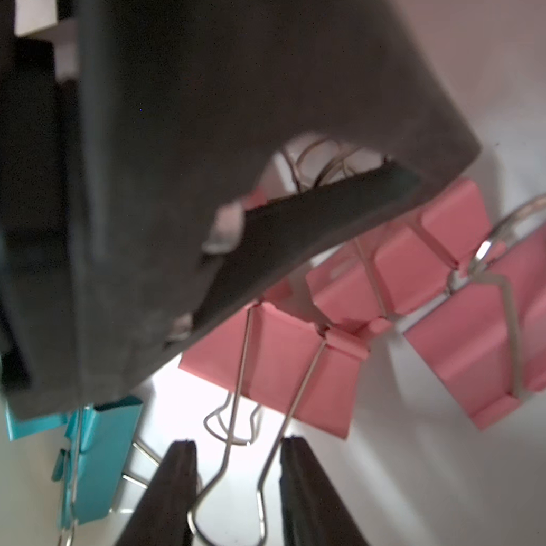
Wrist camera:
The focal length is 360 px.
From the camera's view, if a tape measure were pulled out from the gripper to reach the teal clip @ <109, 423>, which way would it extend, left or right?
left
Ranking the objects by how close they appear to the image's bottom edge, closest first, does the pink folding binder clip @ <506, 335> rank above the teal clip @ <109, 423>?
no
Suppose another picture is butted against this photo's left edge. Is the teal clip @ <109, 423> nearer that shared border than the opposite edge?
yes
